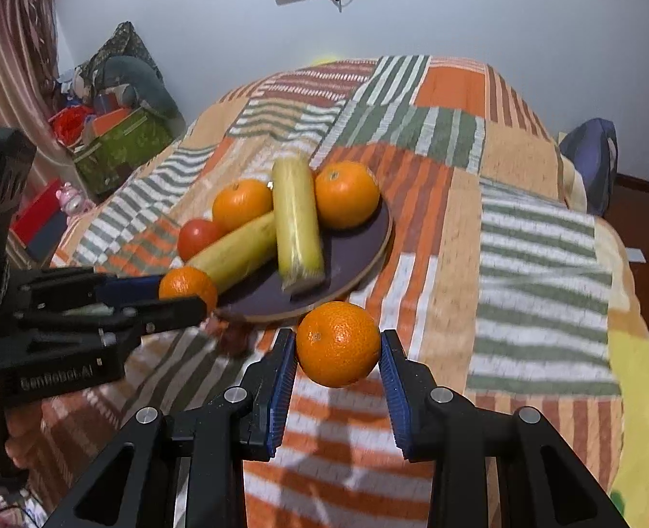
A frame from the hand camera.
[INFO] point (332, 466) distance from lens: 13.4 cm
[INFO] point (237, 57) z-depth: 110.9 cm
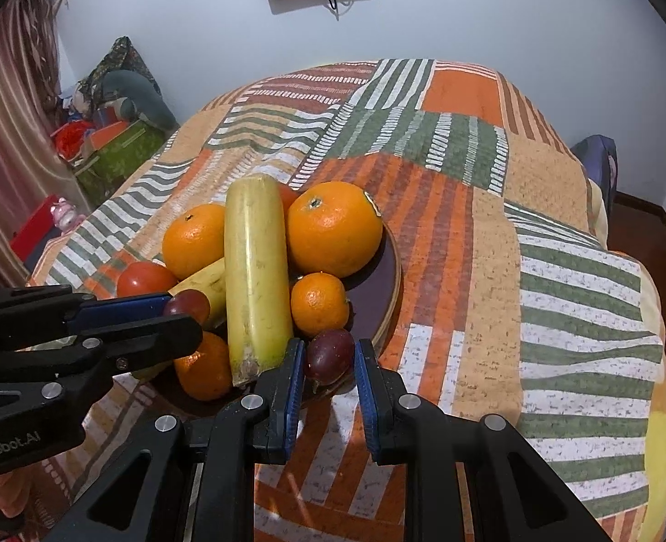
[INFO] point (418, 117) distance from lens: 30.0 cm
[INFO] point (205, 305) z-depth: 12.4 cm
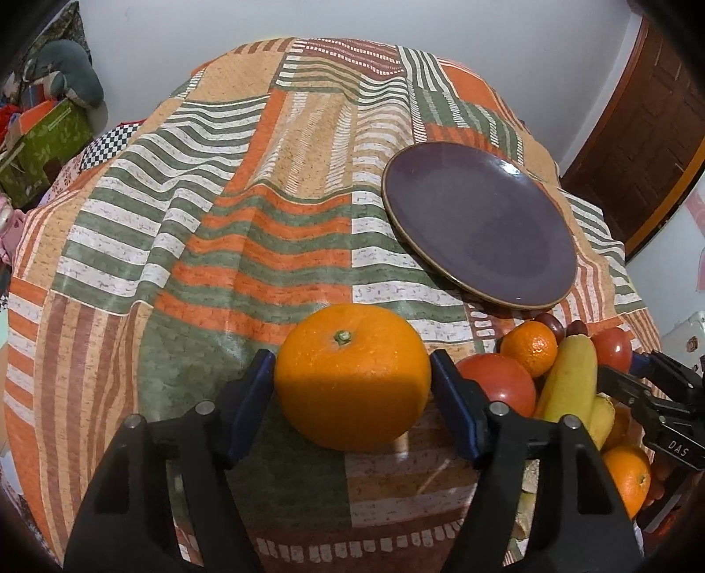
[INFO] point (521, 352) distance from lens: 12.8 cm
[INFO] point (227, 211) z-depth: 16.8 cm
